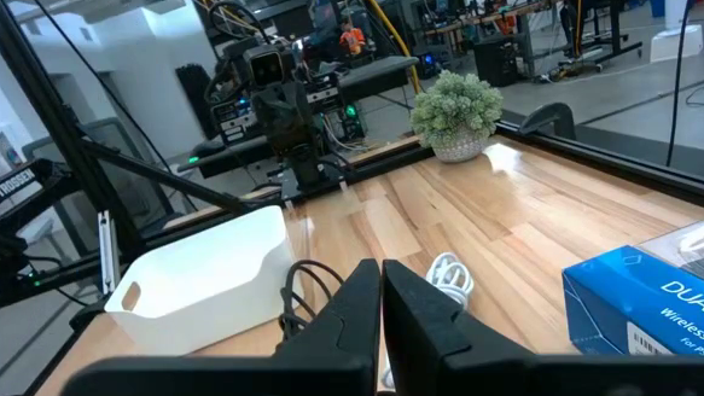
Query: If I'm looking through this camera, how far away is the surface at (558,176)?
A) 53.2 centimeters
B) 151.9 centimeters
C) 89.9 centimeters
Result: A) 53.2 centimeters
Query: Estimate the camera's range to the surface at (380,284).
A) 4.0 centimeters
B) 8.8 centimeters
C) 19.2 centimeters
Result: B) 8.8 centimeters
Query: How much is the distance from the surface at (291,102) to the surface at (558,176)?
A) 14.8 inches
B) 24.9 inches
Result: A) 14.8 inches
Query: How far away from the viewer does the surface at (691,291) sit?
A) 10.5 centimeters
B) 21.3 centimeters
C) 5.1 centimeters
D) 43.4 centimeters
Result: B) 21.3 centimeters
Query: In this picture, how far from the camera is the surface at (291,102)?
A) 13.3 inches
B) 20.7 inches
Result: B) 20.7 inches
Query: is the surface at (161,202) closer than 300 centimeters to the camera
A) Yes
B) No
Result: A) Yes
